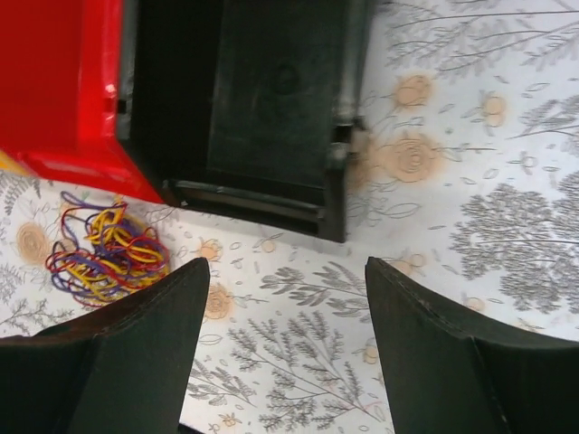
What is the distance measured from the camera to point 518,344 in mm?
61

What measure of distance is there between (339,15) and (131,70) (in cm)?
12.4

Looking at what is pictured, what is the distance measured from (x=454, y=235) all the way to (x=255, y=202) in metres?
0.119

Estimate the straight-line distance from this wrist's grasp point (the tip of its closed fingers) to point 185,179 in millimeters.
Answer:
98

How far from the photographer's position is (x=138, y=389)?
3.24 inches

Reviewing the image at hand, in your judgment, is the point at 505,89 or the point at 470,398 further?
the point at 505,89

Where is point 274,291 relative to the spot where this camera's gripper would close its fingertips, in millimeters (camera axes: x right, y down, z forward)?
(-9, 31, 102)

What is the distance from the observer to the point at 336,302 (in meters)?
0.238

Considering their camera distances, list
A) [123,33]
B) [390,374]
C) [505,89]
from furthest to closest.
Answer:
[505,89] > [123,33] > [390,374]

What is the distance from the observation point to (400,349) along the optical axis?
0.104m

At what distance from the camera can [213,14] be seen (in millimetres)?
225

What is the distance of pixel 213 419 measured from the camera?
283mm

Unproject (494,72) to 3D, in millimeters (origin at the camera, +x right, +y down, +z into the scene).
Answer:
(112, -81, 193)

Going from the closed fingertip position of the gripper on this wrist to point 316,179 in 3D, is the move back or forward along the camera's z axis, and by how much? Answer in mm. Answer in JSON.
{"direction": "forward", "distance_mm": 80}

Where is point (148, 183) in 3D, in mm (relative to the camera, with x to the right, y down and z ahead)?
(-85, -22, 215)

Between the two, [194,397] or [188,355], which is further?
[194,397]

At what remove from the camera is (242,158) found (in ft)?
0.797

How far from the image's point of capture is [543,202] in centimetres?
19.4

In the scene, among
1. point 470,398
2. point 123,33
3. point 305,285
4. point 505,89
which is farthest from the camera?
point 305,285

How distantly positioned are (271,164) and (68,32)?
18.5 centimetres

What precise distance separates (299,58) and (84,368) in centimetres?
21.1

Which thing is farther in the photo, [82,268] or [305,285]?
[82,268]

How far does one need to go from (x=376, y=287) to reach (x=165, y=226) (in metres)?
0.192

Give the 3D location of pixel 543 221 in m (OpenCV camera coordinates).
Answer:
(0.141, 0.001, 0.195)

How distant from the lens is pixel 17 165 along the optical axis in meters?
0.257

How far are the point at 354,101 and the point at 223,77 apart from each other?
5.09 inches

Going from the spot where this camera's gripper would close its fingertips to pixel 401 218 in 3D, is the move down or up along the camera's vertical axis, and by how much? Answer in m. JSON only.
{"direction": "up", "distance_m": 0.021}
